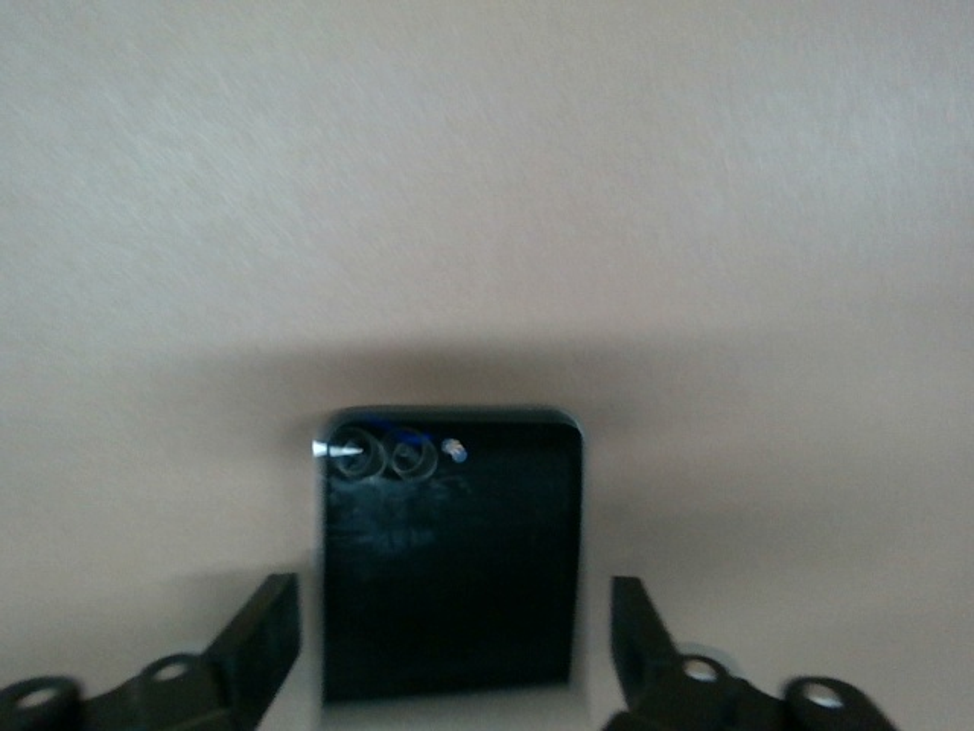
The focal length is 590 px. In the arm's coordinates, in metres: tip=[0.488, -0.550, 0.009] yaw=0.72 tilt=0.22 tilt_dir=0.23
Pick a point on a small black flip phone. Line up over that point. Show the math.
Small black flip phone: at (451, 556)
Going straight down, the gripper lands at: (454, 595)
Offset right in the image ≈ -0.002 m
Offset up in the image ≈ 0.016 m
Image right, in the arm's axes = (cos(yaw), sin(yaw)) = (cos(0.72), sin(0.72)) = (0.752, 0.659)
Image up, in the arm's axes = (-sin(yaw), cos(yaw)) = (-0.659, 0.752)
Move = offset right × image right + offset up × image up = -0.002 × (0.752, 0.659) + 0.016 × (-0.659, 0.752) = (-0.012, 0.011) m
Goal = tip + move = (0.488, -0.550) + (-0.012, 0.011) = (0.476, -0.539) m
Length of the move = √((-0.012)² + 0.011²) = 0.016 m
Lined up before moving (within 0.02 m)? 0.016 < 0.02, so yes
